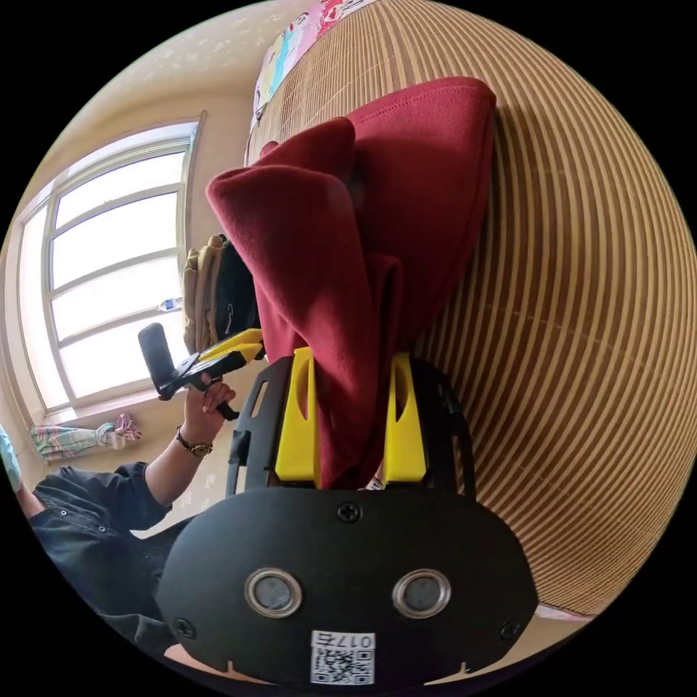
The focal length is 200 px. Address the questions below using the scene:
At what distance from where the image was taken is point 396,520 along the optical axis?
0.137 feet

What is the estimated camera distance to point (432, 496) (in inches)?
1.84
